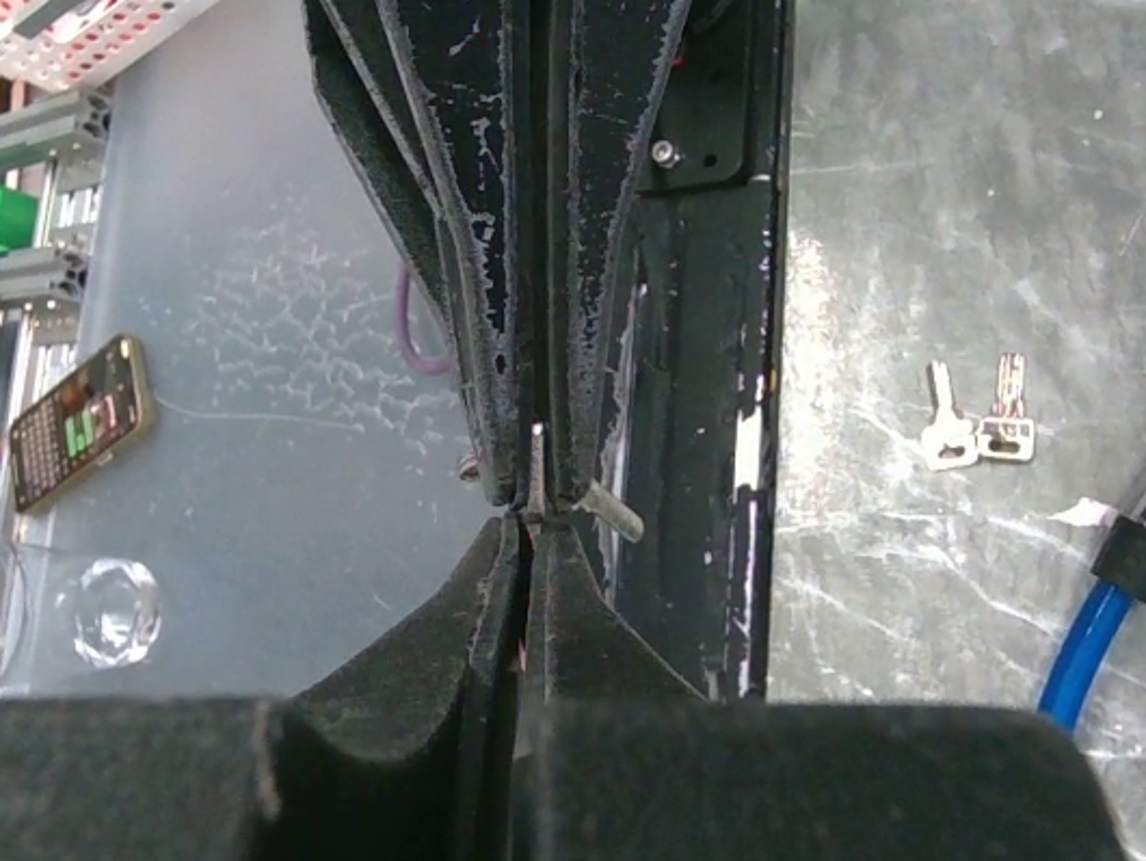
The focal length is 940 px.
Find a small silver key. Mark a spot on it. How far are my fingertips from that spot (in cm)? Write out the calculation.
Where the fingertips would meet: pixel (529, 542), depth ≈ 14.9 cm
Small silver key: pixel (948, 440), depth ≈ 35.4 cm
Ahead = object depth - fingertip depth = 35.4 - 14.9 = 20.5 cm
Right of the fingertips ≈ 15.0 cm
Down from the fingertips ≈ -1.3 cm
Total distance = √(ahead² + right² + down²) = √(20.5² + 15.0² + (-1.3)²) = 25.4 cm
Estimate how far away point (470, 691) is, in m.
0.080
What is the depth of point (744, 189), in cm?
41.3
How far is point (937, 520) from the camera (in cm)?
35.2
